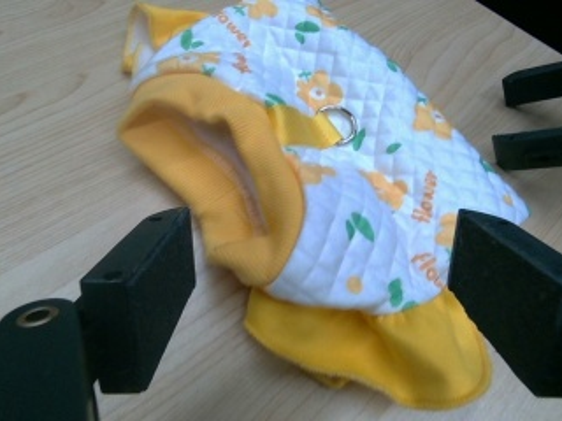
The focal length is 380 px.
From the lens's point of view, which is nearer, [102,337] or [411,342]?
[102,337]

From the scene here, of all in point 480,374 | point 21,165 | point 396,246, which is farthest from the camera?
point 21,165

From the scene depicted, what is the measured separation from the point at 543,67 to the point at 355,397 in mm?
245

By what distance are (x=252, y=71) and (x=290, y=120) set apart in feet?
0.11

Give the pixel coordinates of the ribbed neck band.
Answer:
(253,176)

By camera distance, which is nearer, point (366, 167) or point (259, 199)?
point (259, 199)

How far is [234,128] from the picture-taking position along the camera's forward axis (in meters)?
0.17

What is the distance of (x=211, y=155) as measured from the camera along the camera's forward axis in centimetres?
18.7

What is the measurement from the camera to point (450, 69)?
0.29 metres

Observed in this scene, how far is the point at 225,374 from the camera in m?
0.15

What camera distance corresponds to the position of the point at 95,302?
0.222 feet

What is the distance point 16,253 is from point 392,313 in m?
0.16

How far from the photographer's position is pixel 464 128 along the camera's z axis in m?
0.25

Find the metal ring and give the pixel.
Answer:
(339, 123)

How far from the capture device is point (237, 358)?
0.15m

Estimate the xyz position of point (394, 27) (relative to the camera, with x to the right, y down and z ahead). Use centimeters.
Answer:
(9.2, -14.9, 30.6)

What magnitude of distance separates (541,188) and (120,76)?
267 mm

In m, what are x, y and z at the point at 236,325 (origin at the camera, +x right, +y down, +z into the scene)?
(-0.019, 0.048, 0.160)

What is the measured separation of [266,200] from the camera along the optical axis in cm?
15.7
